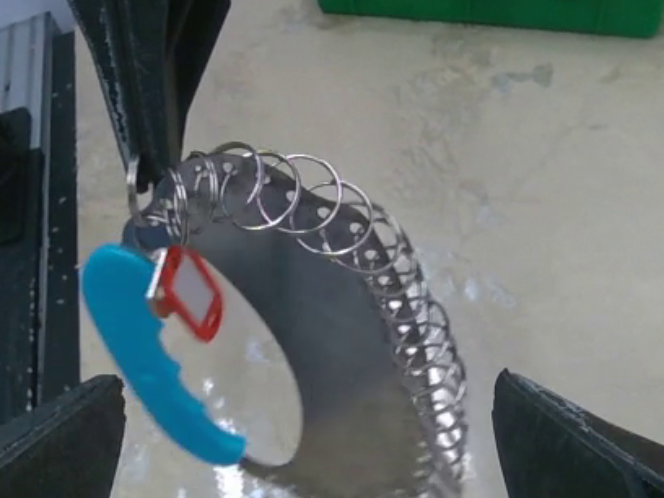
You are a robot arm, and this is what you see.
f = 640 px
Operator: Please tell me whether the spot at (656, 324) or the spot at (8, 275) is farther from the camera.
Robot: the spot at (8, 275)
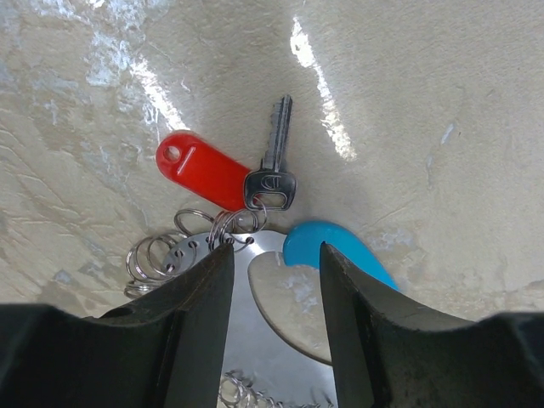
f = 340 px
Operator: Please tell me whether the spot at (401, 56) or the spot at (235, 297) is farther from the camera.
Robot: the spot at (235, 297)
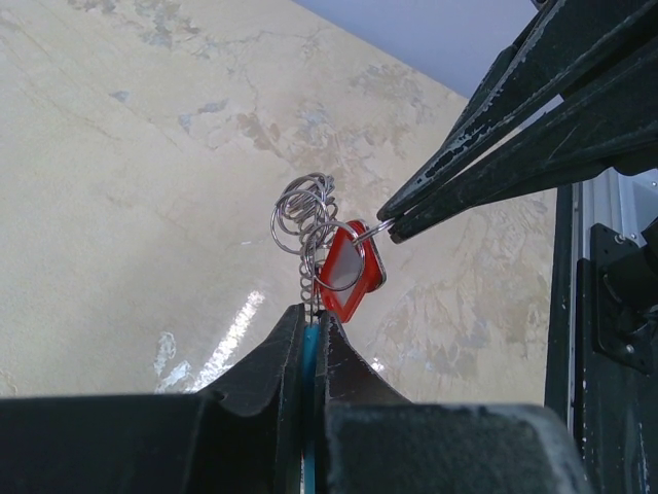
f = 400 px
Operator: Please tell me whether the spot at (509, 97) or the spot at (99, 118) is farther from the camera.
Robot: the spot at (99, 118)
